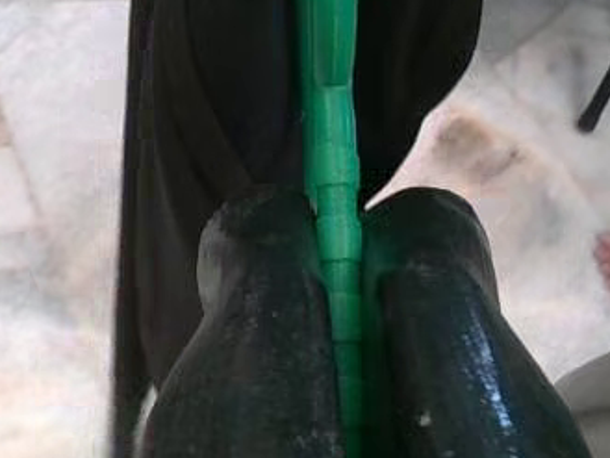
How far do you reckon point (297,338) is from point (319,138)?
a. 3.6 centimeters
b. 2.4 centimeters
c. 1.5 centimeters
a
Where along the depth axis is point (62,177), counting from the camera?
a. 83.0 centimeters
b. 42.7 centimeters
a
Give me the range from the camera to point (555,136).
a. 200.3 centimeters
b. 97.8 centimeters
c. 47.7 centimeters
b
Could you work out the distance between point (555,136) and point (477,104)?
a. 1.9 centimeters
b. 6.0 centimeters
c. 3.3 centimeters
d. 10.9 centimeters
d
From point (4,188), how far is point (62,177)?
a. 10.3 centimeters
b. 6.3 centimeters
b
